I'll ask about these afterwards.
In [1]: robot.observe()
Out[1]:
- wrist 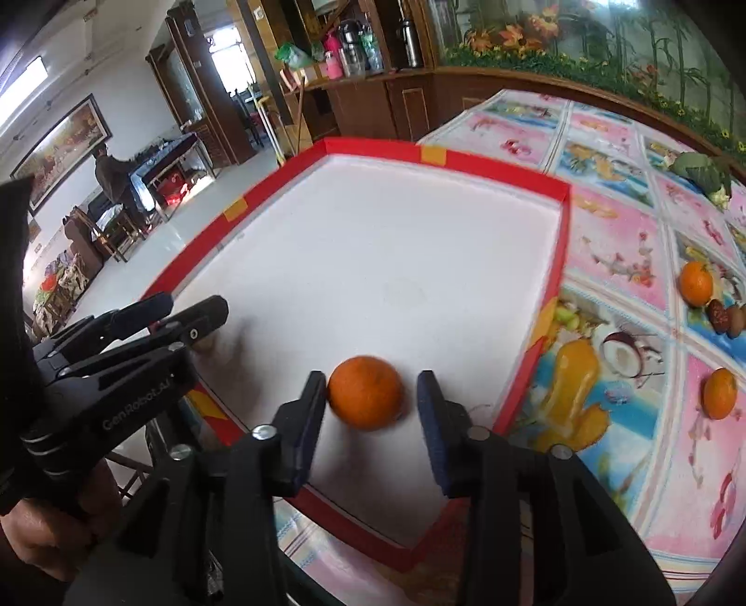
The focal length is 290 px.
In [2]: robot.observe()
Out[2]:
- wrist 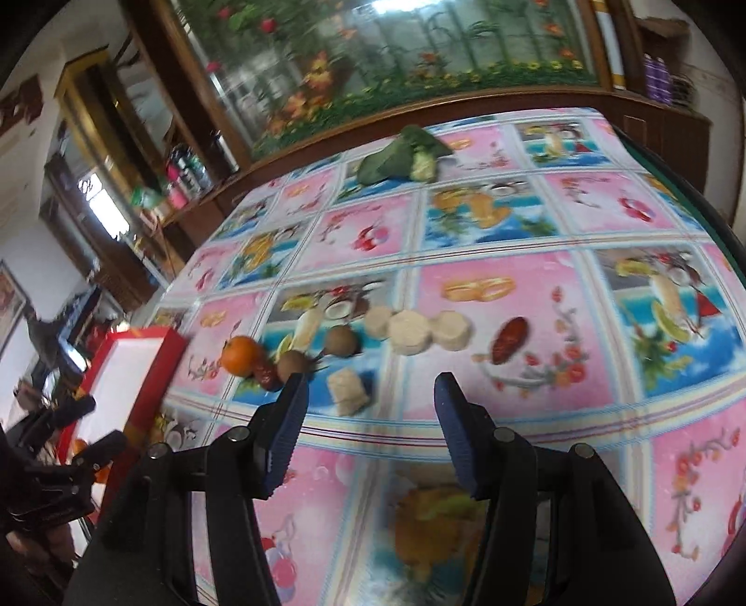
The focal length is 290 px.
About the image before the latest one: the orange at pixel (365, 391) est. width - 3.2 centimeters
